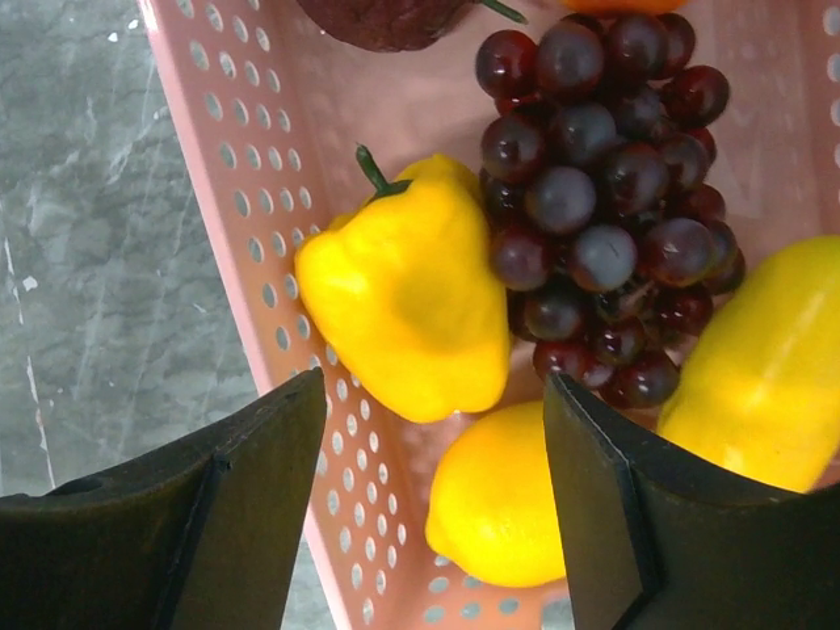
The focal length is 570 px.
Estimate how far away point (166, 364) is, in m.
0.271
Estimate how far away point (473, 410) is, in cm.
21.2
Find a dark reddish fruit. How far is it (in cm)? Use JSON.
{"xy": [684, 305], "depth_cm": 21.2}
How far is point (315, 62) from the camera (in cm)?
22.7
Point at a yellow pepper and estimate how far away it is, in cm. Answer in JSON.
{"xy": [402, 292], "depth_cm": 18.0}
